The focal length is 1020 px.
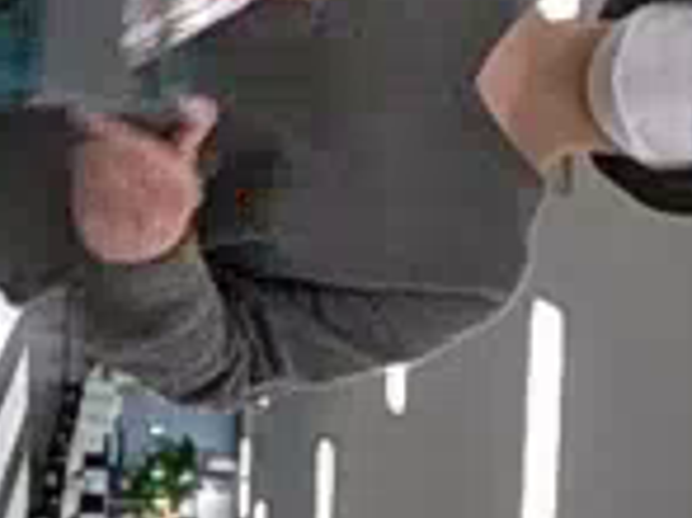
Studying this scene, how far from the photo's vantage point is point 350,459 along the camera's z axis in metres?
8.256

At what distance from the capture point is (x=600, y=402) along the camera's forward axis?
160.22 inches

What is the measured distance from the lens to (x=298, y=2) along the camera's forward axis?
0.787 metres

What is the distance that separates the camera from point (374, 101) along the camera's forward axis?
2.695ft

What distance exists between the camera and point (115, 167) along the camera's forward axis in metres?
0.575

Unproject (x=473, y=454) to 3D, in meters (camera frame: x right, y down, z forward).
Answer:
(0.583, 0.948, 5.440)

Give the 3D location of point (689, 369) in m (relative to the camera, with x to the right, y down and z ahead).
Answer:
(1.011, 0.322, 3.489)

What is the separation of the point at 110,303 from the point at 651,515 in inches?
131.74

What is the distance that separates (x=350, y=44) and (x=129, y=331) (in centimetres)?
28.7

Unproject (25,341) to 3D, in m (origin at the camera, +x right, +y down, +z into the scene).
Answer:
(-2.715, 0.727, 8.510)

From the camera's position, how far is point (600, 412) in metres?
4.071

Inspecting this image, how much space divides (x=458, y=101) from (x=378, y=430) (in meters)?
6.685

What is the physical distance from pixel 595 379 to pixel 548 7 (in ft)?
4.864

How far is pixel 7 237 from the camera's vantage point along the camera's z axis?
81.7cm

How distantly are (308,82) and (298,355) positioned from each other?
22.4 centimetres

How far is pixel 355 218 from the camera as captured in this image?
833mm

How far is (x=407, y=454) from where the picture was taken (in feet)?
21.984
